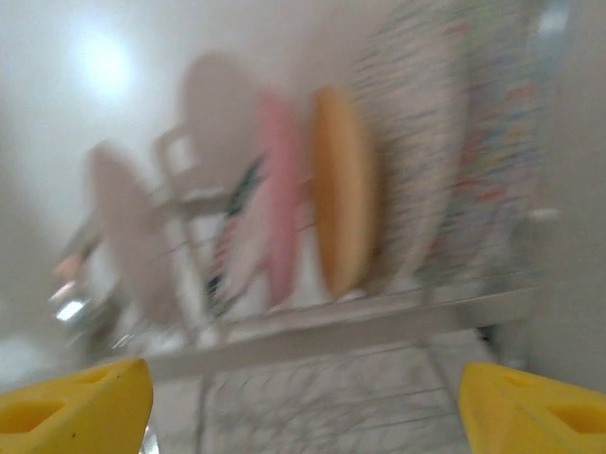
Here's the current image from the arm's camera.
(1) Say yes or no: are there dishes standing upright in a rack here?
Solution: Yes, several are.
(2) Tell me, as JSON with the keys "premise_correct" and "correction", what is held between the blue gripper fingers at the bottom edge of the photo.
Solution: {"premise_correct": false, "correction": "The gripper fingers are yellow, not blue, and nothing is held between them."}
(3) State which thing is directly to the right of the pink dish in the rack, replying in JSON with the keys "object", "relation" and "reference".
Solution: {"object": "orange plate", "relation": "next to, on the right of", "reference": "pink dish"}
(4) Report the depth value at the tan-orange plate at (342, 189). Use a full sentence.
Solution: The tan-orange plate at (342, 189) sits 11 inches from the camera.
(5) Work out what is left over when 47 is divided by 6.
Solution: Dividing 47 by 6 leaves a remainder of 5.
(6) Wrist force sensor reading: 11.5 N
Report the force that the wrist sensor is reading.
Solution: 11.5 N
